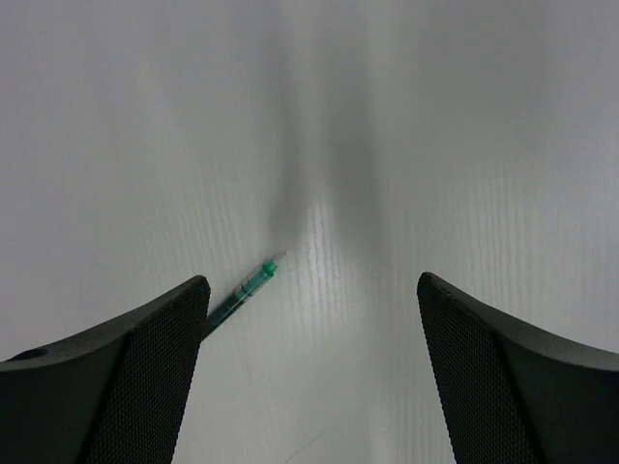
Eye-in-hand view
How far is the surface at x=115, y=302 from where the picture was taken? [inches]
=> ~9.6 inches
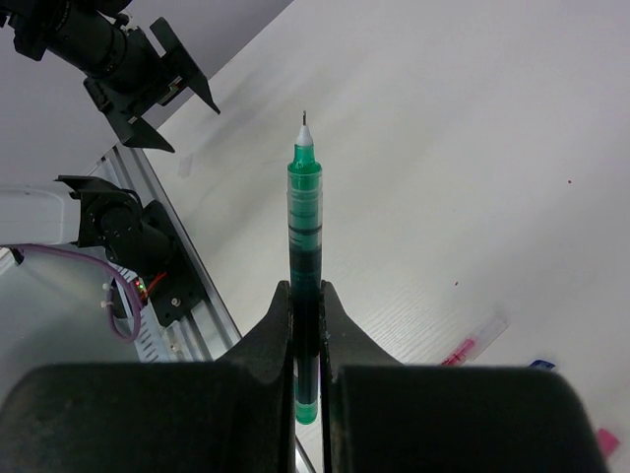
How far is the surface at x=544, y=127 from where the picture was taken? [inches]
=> ~14.7 inches
